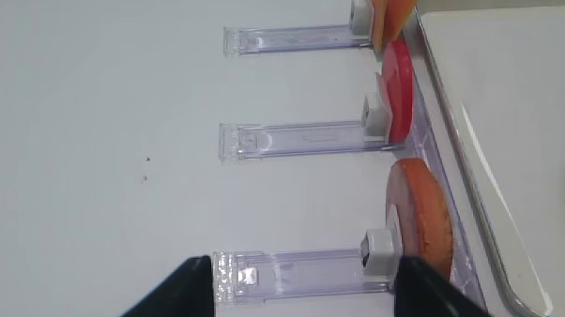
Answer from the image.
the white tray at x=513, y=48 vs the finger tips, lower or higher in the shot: higher
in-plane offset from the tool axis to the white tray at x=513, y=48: 8.6 inches right; 0.5 inches up
